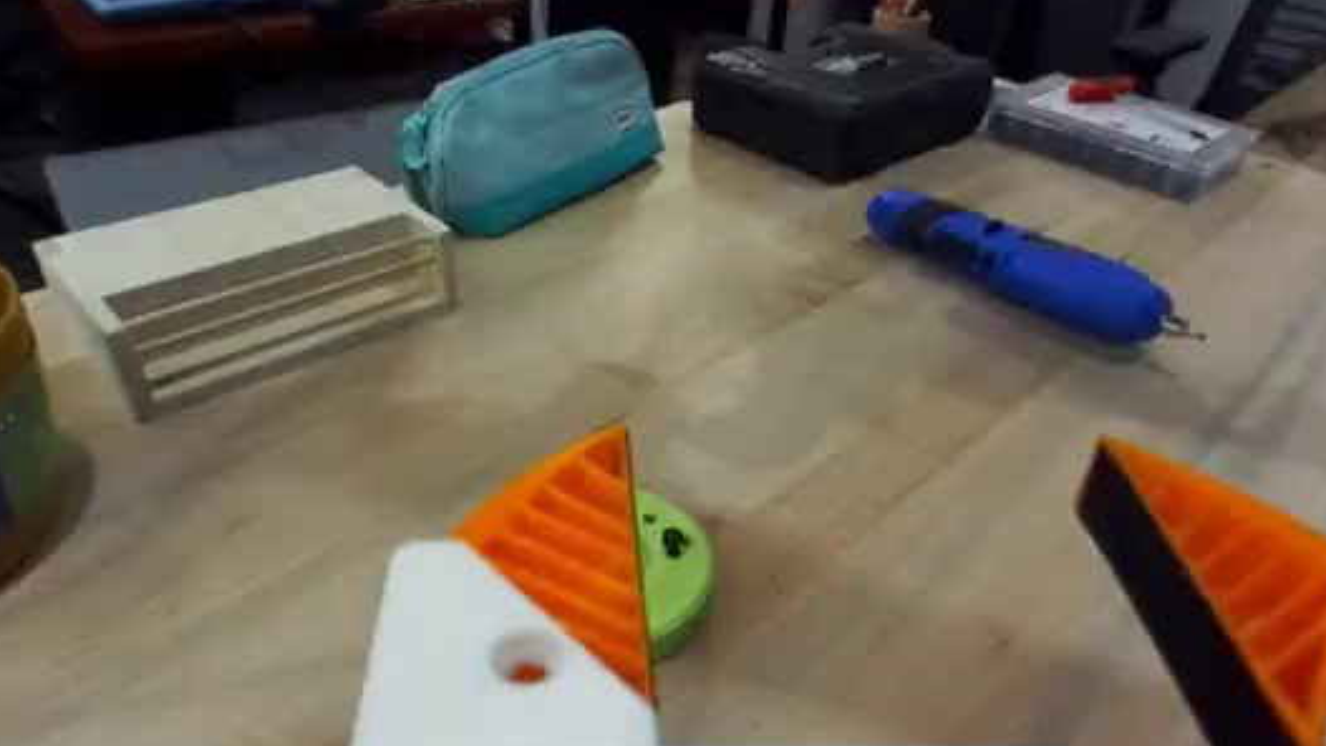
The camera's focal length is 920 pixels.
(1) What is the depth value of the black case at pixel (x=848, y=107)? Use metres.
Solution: 0.702
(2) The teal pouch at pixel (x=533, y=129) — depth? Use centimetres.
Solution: 63.2
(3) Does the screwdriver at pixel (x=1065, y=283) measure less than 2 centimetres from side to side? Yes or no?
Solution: No.
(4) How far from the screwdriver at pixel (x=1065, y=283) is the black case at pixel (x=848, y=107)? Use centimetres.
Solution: 24.0
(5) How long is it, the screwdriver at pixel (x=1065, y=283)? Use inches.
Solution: 8.4
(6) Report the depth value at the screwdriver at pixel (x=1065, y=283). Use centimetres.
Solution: 55.2
